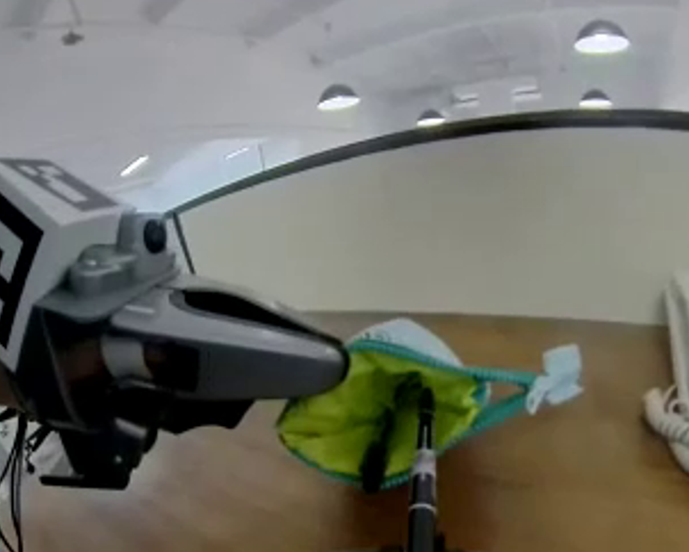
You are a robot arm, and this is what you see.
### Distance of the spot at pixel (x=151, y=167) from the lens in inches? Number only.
177.3

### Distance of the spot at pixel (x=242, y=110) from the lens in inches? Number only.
186.0

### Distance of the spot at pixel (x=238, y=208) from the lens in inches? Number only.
29.3

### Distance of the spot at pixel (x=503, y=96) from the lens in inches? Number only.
173.5

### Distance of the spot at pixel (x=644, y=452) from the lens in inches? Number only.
6.6

